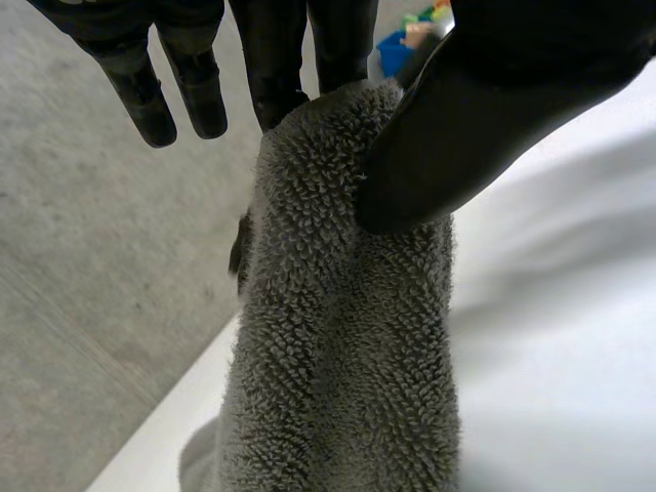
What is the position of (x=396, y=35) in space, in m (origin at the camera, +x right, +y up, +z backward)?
(0.234, 0.747, -1.393)

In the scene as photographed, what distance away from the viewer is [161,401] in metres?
0.722

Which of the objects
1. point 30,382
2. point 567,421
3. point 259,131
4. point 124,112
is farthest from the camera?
point 259,131

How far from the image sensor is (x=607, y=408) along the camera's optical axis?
35.4 centimetres

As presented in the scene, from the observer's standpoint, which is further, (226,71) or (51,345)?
(226,71)

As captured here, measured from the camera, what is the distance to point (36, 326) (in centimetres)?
62.7

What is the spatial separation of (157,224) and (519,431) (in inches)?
27.39

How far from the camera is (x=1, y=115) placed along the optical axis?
2.154 ft

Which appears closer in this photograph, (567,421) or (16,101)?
(567,421)

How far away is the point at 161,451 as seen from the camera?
58.2cm

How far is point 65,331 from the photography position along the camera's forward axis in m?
0.650

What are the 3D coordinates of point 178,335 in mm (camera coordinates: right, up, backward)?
(-288, -166, -769)

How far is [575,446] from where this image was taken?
34.2 centimetres

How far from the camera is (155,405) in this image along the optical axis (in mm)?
714

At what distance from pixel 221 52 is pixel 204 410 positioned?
0.816 meters

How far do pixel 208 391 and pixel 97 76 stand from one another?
63.0cm

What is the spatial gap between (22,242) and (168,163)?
300 mm

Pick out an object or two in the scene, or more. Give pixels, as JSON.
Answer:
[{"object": "towel", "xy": [338, 359]}]
